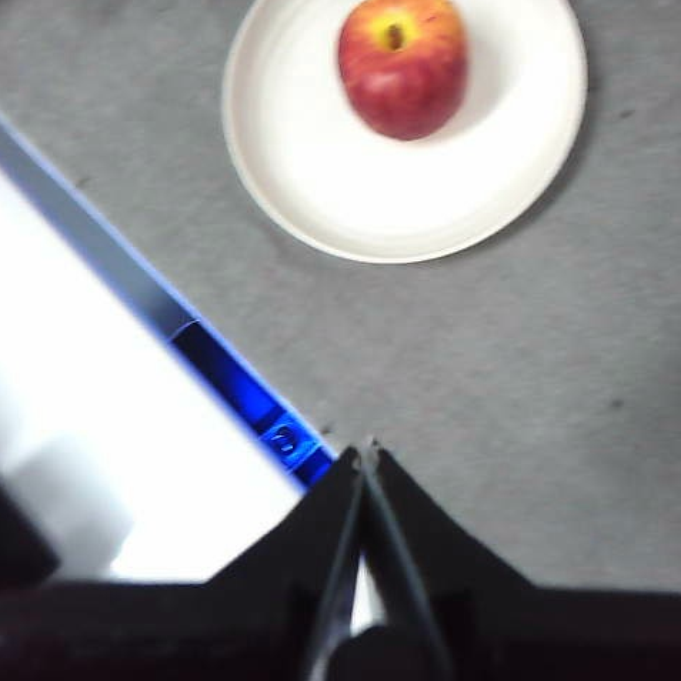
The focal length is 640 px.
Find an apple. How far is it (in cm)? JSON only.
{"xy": [404, 53], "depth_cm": 31.6}
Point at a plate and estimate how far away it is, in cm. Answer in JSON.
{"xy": [366, 196], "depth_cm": 37.7}
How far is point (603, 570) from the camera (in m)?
0.345
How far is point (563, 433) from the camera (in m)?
0.354
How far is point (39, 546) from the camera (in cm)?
37.2
